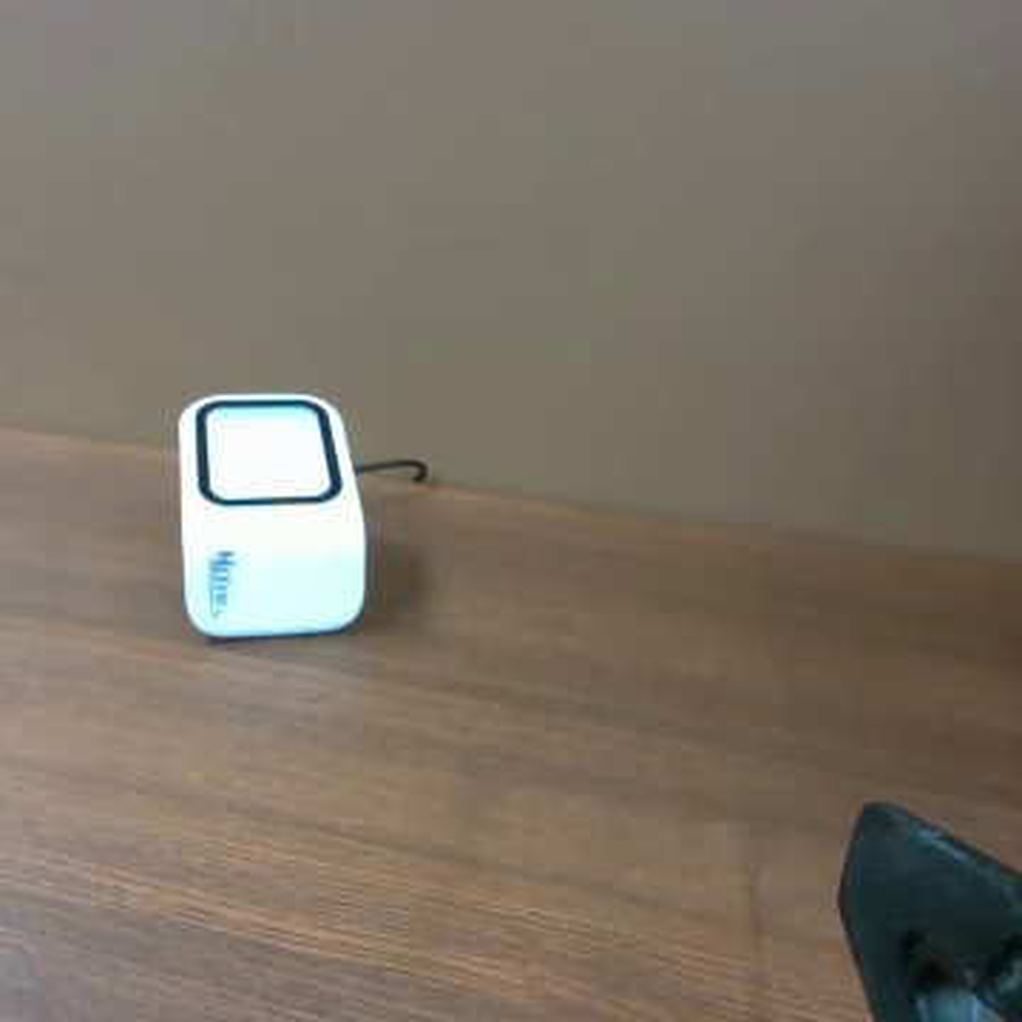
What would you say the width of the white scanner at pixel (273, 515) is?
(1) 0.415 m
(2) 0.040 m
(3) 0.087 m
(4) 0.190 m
3
